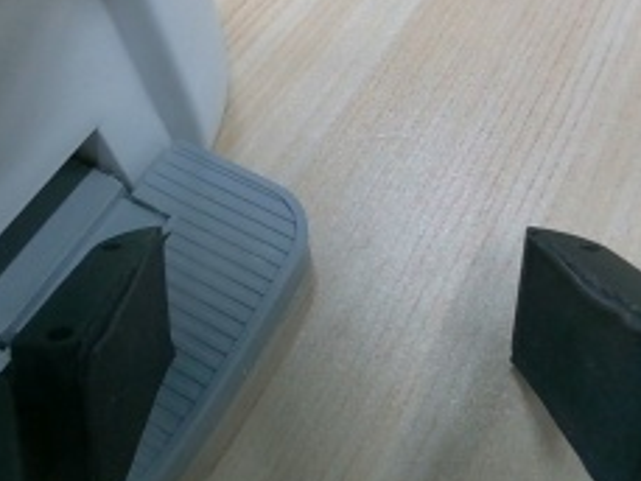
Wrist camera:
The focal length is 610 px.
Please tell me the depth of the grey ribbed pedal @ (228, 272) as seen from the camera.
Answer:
It's about 0.116 m away.
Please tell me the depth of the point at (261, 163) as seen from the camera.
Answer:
It's about 0.145 m away.
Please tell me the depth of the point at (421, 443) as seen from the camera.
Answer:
It's about 0.108 m away.
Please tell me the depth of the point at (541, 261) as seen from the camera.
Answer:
It's about 0.089 m away.
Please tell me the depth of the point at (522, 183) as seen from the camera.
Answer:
It's about 0.132 m away.
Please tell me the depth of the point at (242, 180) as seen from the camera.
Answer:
It's about 0.124 m away.
